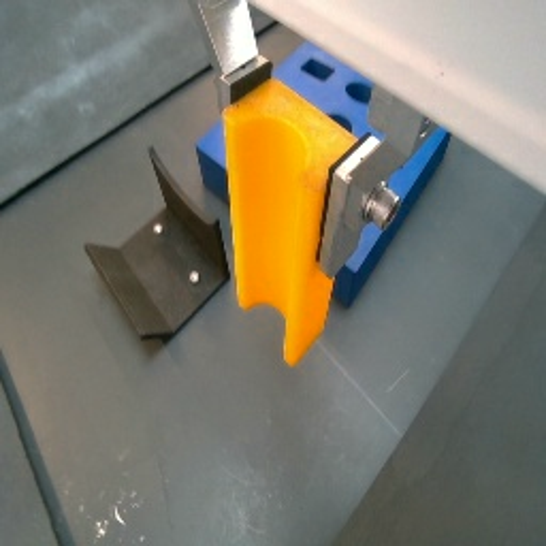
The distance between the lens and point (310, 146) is 5 inches.
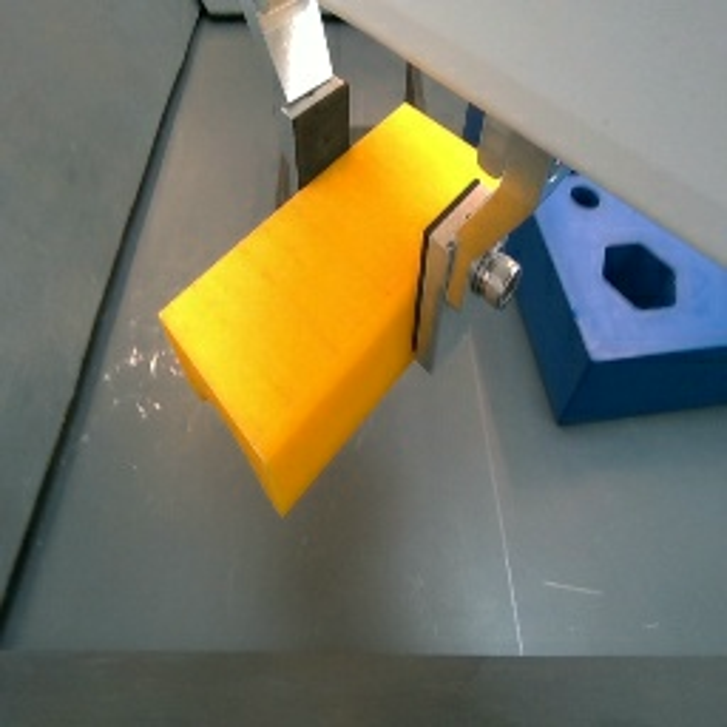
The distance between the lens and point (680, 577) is 9 inches.
